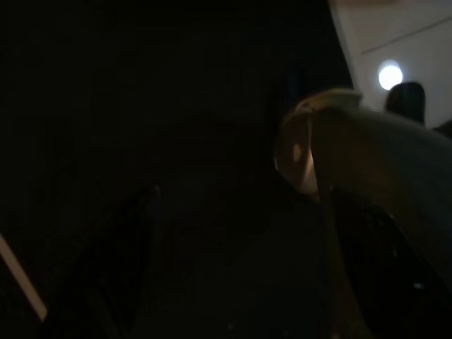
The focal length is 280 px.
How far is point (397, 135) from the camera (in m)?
0.162
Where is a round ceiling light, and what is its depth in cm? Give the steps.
Pixel: (391, 75)
Opposite edges: (383, 63), (394, 85)
Size in pixels = sqrt((394 - 383)^2 + (85 - 63)^2) = 25 px
Real size: about 5.1 cm
Distance = focal length * real size / size in pixels = 280 * 5.1 / 25 = 57.1 cm
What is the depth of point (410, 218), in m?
0.071
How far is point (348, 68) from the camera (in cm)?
54.3
